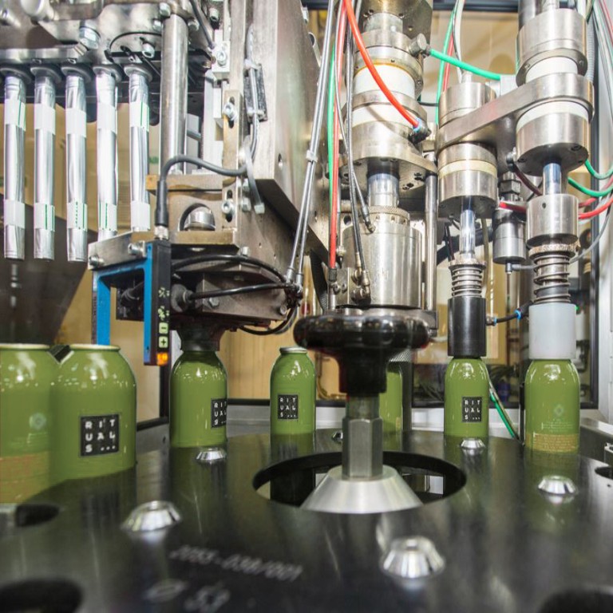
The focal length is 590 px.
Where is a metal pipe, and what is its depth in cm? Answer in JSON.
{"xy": [44, 163], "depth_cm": 74.3}
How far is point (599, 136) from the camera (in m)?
1.048
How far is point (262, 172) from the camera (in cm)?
60.9
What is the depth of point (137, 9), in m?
0.666
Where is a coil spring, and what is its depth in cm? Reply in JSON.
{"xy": [551, 277], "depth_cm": 69.1}
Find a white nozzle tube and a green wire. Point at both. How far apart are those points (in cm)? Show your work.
White nozzle tube: pixel (76, 168), depth: about 74.2 cm
Green wire: pixel (330, 121), depth: about 72.6 cm
Gap across the image: about 32.3 cm
Depth gap = 74.2 - 72.6 = 1.6 cm
Distance = sqrt(gap across the image^2 + depth gap^2) = sqrt(32.3^2 + 1.6^2) = 32.3 cm
